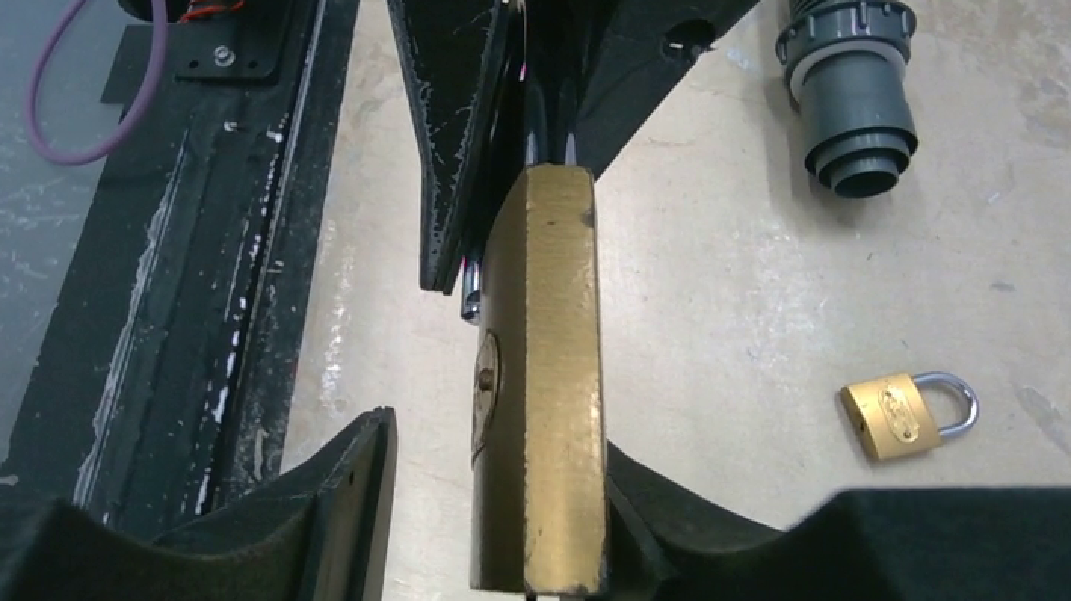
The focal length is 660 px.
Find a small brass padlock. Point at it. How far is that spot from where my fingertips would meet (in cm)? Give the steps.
Where the fingertips would meet: pixel (467, 434), depth ≈ 14.6 cm
Small brass padlock: pixel (887, 408), depth ≈ 30.9 cm
Forward = object depth − fingertip depth = 30.9 − 14.6 = 16.3 cm
Right of the fingertips ≈ 19.7 cm
Down from the fingertips ≈ 2.9 cm
Total distance = √(forward² + right² + down²) = √(16.3² + 19.7² + 2.9²) = 25.7 cm
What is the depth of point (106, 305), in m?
0.370
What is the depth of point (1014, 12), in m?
0.405
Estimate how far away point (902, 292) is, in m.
0.342
